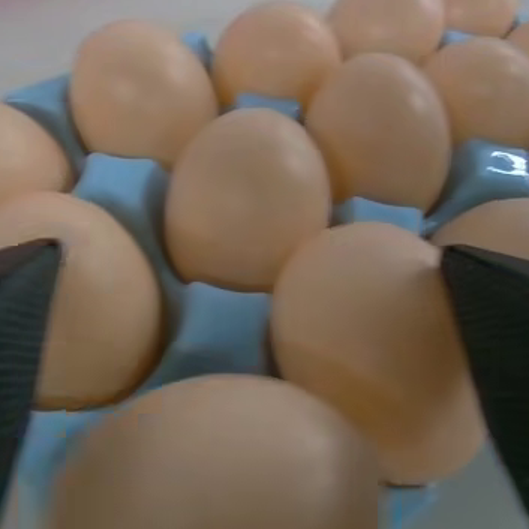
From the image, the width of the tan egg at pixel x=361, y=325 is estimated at 1.2 in.
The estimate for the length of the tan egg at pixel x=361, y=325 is 1.8 in.
